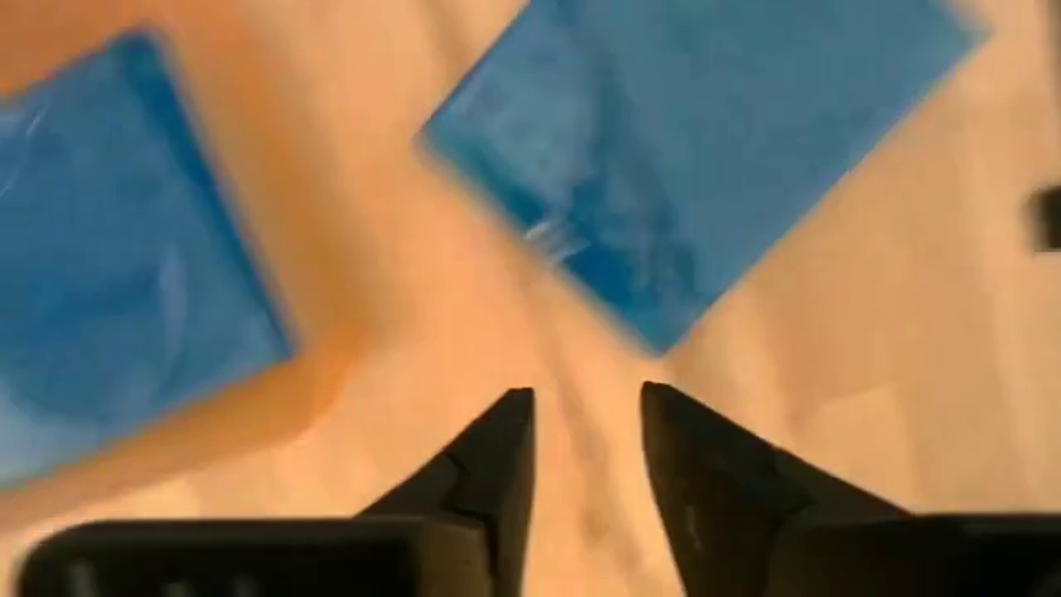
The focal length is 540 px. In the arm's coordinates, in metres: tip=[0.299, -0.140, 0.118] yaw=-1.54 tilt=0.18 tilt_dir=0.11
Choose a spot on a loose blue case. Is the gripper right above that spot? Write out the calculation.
Loose blue case: pixel (713, 150)
Where the gripper would land: (564, 302)
Error right in the picture: about 0.056 m
Error up in the picture: about 0.061 m
Picture right, in the arm's axes = (cos(yaw), sin(yaw)) = (cos(-1.54), sin(-1.54)) = (0.031, -1.000)
Picture up, in the arm's axes = (-sin(yaw), cos(yaw)) = (1.000, 0.031)
Move = error right * picture right + error up * picture up = 0.056 * (0.031, -1.000) + 0.061 * (1.000, 0.031) = (0.063, -0.054) m
Target = tip + move = (0.299, -0.140) + (0.063, -0.054) = (0.362, -0.194) m
Distance to move = sqrt(0.063^2 + (-0.054)^2) = 0.083 m
Lined up (within 0.02 m)? 0.083 >= 0.02, so no
